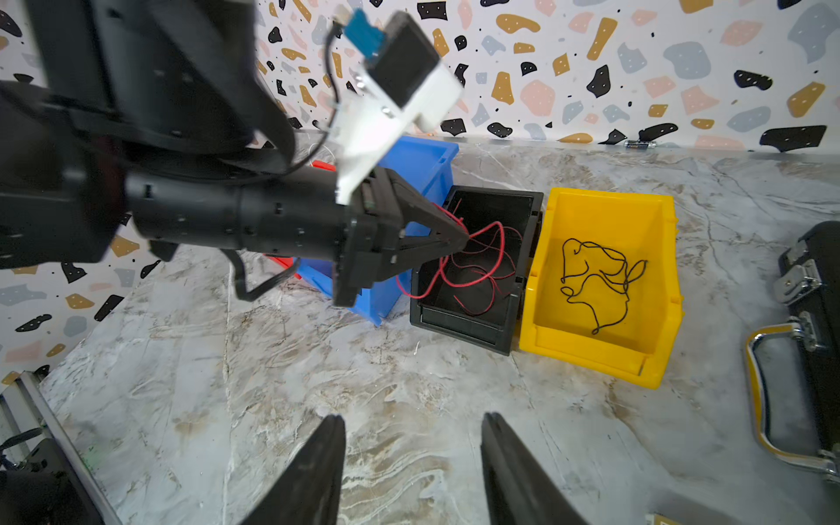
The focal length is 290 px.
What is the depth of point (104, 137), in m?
0.127
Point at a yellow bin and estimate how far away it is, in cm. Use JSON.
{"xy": [625, 221], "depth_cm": 34.2}
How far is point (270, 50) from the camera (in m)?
0.699
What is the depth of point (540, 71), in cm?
48.2
